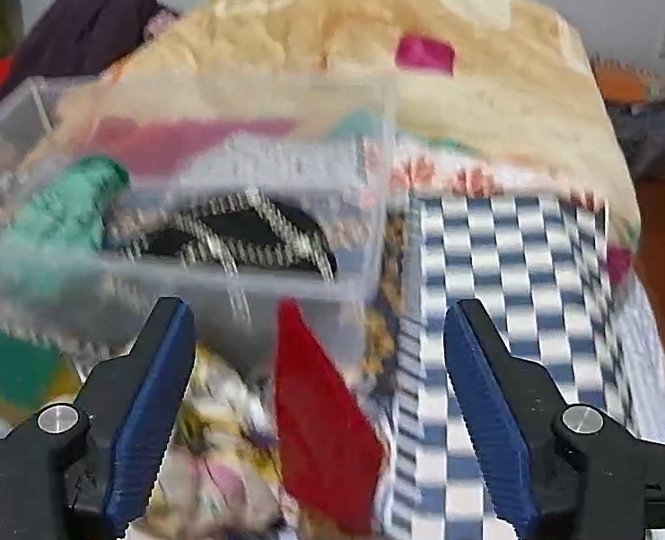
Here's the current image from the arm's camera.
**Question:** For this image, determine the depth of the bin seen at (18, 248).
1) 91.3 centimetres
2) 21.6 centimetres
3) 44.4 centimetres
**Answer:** 2

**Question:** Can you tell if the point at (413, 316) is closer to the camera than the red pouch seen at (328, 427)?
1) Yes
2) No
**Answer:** 2

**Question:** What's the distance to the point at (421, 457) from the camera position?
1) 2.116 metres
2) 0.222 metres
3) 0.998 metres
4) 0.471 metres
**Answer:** 2

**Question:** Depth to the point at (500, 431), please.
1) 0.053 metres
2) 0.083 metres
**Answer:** 2

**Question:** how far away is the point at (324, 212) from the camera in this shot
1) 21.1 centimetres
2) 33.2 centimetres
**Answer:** 2

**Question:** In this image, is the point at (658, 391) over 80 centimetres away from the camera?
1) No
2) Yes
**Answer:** 1

